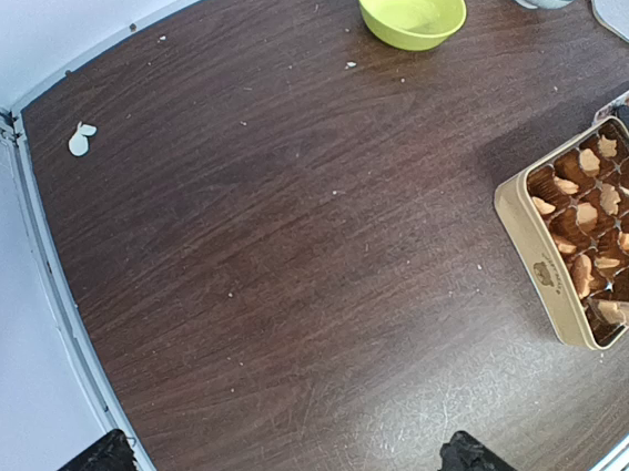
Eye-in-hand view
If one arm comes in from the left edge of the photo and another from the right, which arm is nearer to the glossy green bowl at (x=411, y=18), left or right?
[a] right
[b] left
[a]
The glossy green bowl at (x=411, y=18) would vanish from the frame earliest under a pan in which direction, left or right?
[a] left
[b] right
[a]
